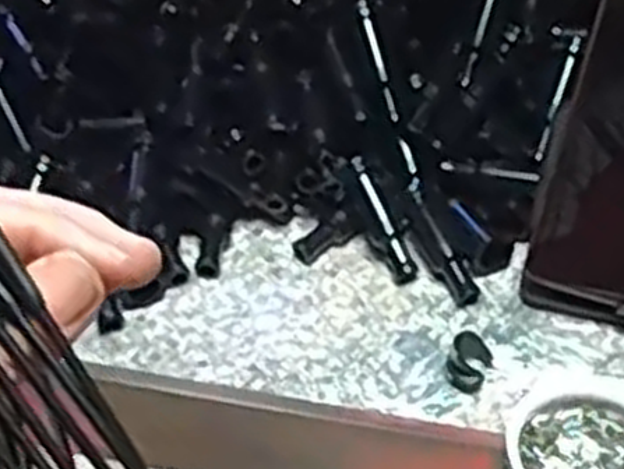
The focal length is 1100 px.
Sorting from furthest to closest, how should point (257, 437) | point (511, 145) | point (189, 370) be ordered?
1. point (511, 145)
2. point (189, 370)
3. point (257, 437)

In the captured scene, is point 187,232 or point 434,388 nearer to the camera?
point 434,388

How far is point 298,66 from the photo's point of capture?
59.6 cm

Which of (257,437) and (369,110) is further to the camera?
(369,110)

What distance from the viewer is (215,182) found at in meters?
0.588

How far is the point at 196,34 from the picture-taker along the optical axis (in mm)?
623

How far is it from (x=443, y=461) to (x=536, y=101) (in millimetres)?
216

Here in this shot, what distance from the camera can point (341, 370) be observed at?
53.5 cm

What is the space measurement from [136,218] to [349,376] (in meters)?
0.137

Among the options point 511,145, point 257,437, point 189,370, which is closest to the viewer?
point 257,437

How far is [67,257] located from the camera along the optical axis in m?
0.242

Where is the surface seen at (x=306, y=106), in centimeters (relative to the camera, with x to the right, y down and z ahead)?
(-0.3, -6.7, 58.7)

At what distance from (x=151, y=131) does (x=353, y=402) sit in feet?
0.636

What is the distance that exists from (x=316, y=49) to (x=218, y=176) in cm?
8.8

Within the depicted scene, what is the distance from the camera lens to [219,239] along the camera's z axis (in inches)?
23.29

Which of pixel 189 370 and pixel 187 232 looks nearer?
pixel 189 370

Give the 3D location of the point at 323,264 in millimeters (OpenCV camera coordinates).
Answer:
(6, 16, 585)

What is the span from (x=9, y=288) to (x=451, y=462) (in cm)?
28.3

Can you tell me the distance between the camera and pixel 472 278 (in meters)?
0.565

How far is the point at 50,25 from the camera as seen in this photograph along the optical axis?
0.647 m

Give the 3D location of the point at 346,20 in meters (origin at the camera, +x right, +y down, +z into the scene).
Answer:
(0.019, -0.116, 0.606)

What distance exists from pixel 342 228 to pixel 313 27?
0.113 m

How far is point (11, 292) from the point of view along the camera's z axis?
23.9cm
